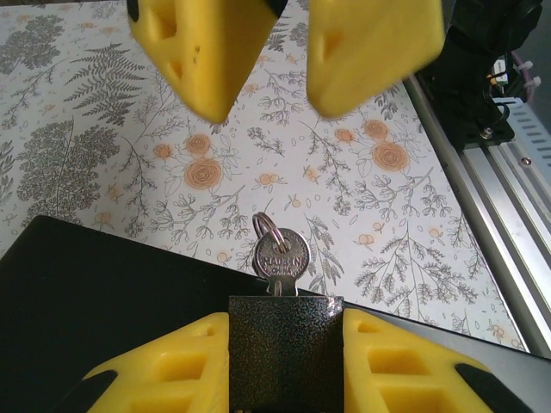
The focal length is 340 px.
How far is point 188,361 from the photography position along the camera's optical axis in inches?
2.80

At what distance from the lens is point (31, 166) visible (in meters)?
0.354

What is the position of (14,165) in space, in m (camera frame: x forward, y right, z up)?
(0.355, -0.283, 0.044)

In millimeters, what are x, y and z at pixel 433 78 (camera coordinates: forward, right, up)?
(407, 189, 157)

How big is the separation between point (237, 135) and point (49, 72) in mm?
271

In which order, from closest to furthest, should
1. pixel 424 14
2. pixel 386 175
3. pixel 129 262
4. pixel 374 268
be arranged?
pixel 424 14
pixel 129 262
pixel 374 268
pixel 386 175

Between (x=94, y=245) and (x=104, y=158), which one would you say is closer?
(x=94, y=245)

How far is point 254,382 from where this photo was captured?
82 mm

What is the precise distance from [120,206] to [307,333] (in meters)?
0.298

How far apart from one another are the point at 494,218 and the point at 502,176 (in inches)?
2.22

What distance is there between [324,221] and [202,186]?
0.128 meters

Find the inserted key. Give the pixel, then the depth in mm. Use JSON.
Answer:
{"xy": [281, 255], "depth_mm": 98}

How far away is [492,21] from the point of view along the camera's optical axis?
30.8 cm

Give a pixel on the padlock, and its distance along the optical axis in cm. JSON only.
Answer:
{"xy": [284, 353], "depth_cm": 8.4}

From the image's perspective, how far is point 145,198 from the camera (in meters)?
0.337

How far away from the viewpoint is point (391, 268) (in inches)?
11.95

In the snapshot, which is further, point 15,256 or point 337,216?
point 337,216

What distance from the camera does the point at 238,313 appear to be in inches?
3.45

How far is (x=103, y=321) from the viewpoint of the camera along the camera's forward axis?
110 mm
